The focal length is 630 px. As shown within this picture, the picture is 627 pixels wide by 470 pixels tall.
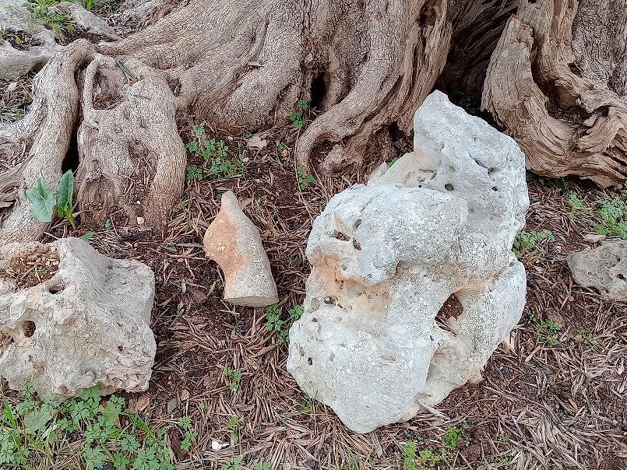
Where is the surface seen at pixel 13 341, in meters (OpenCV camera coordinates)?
(-1.16, 0.42, 2.38)

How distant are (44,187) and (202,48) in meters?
1.22

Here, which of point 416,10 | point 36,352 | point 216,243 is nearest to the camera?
point 36,352

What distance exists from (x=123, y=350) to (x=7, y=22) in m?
2.51

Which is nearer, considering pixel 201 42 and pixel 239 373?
pixel 239 373

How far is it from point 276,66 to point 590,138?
1671 mm

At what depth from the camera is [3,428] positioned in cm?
237

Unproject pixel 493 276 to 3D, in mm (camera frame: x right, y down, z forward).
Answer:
(667, 156, 2350)

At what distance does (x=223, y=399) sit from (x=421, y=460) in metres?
0.81

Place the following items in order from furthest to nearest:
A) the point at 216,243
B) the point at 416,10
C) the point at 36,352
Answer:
1. the point at 416,10
2. the point at 216,243
3. the point at 36,352

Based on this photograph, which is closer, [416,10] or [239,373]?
[239,373]

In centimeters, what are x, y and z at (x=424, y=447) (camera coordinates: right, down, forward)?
(43, 84, 247)

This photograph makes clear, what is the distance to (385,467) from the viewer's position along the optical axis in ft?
7.88

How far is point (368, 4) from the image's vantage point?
3251mm

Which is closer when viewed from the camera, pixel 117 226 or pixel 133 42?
pixel 117 226

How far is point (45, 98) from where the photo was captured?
313 cm

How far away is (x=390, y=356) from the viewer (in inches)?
87.2

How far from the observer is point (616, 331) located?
9.56 feet

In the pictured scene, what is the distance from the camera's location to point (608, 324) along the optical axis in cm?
293

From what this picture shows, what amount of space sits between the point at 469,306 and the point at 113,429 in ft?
4.74

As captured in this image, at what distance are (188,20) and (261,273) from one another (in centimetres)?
167

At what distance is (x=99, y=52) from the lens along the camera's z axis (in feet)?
11.2

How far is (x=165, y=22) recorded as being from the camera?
3.50 meters
